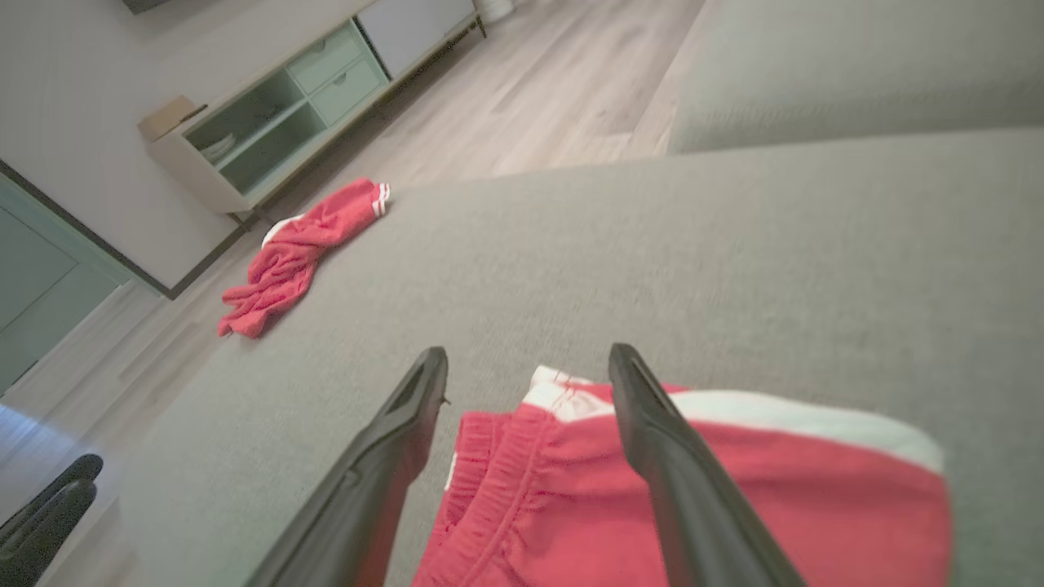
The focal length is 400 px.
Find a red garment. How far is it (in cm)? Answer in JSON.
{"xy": [335, 221], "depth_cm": 49.2}
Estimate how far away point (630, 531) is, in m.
0.133
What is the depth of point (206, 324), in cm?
144.5
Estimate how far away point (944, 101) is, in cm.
31.9
